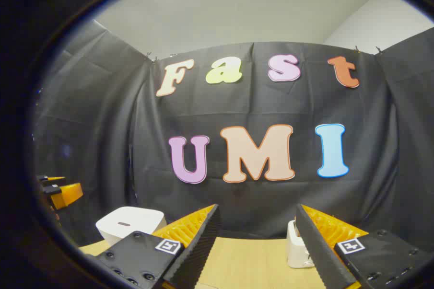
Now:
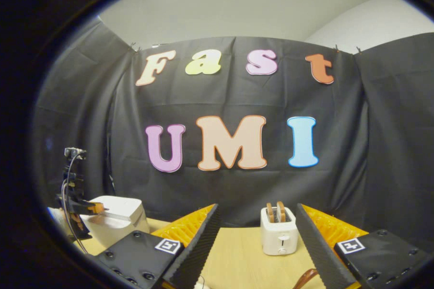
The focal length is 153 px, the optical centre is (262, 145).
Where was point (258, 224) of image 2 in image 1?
[284, 236]
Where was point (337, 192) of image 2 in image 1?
[367, 202]
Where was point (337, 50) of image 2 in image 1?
[358, 51]
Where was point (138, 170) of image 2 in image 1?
[162, 182]
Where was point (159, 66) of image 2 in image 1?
[178, 76]
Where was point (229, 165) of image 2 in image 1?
[255, 177]
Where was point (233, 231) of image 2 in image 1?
[257, 242]
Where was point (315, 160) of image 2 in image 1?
[345, 170]
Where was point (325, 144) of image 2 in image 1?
[355, 152]
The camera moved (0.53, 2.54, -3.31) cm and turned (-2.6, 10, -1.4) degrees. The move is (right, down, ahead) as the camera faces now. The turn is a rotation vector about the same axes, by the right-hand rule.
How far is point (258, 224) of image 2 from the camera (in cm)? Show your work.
Match in image 1: (284, 236)
Lens distortion: too large to triangulate
Depth ≈ 76.8 cm
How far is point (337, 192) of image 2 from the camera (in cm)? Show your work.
Match in image 1: (367, 202)
Lens distortion: too large to triangulate
Depth ≈ 78.6 cm
